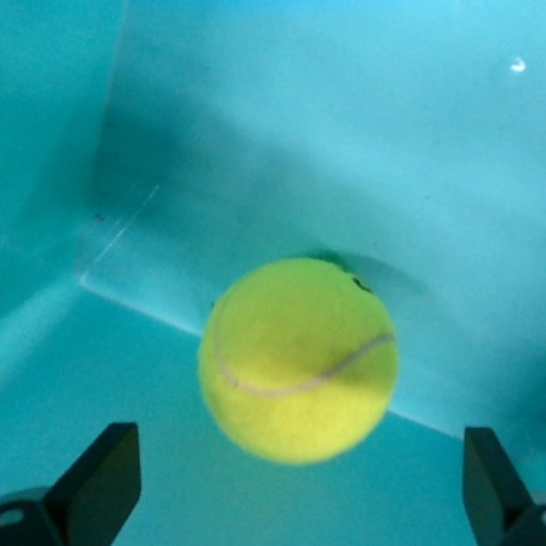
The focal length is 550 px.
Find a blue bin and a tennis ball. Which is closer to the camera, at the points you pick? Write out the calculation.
Blue bin: at (24, 109), depth: about 14.1 cm
Tennis ball: at (298, 358), depth: about 16.9 cm
Compare the depths: 14.1 < 16.9
Closer to the camera: blue bin
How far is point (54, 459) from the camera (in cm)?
17.7
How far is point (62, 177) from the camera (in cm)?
17.9
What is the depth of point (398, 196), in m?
0.19
